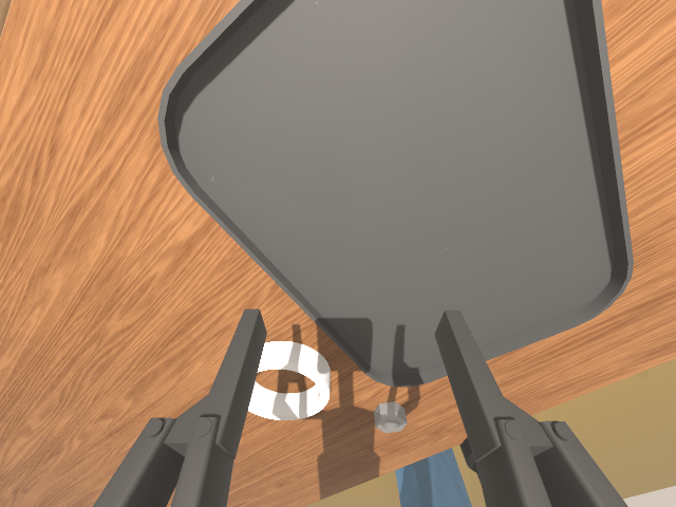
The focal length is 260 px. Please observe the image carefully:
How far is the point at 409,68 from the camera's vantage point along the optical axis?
14.1cm

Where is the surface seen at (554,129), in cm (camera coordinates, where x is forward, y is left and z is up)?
(15.6, -13.2, 7.6)

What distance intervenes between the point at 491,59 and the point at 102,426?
0.534m

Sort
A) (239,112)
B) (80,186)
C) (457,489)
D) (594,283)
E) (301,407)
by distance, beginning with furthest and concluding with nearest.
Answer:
(457,489), (301,407), (594,283), (80,186), (239,112)

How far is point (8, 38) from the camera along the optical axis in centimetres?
13.7

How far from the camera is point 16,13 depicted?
13.2 centimetres

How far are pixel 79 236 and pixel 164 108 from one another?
0.131 metres

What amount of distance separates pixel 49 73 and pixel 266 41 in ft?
0.413

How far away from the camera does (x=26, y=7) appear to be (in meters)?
0.131

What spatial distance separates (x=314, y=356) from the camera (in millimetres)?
250

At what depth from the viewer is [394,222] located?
0.186 m

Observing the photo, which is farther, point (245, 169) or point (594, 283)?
point (594, 283)

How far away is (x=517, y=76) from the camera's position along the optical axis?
0.143 metres

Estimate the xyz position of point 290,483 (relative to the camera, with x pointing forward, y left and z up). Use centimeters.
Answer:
(41.0, 7.5, -36.8)

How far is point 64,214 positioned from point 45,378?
0.222m

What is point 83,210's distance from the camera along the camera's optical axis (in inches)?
7.24

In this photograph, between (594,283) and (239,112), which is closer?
(239,112)
